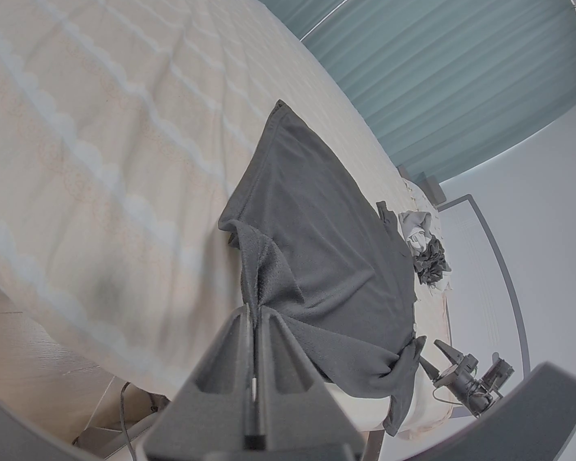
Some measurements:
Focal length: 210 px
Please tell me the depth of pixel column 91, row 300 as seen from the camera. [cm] That's 8.3 cm.
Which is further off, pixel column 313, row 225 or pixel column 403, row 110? Pixel column 403, row 110, by depth.
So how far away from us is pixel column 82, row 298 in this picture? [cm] 7.9 cm, roughly.
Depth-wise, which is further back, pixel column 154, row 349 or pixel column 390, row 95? Probably pixel column 390, row 95.
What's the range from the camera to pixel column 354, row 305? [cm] That's 26.7 cm.
